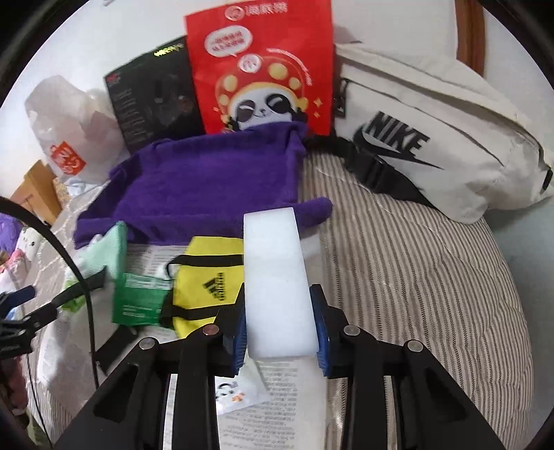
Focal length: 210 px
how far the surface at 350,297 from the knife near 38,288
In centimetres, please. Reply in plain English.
I can't answer that: there isn't a knife in the photo.

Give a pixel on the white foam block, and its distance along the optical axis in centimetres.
275,276, 10.1 cm

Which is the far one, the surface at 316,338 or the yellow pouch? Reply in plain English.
Ranking the surface at 316,338 and the yellow pouch by depth, the farther comes out as the yellow pouch.

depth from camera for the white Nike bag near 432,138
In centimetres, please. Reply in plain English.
The distance between the lens and the white Nike bag near 432,138 is 18.6 cm.

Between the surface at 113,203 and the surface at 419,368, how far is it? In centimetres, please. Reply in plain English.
As the crow flies, the surface at 419,368 to the surface at 113,203 is 42.4 cm.

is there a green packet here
Yes.

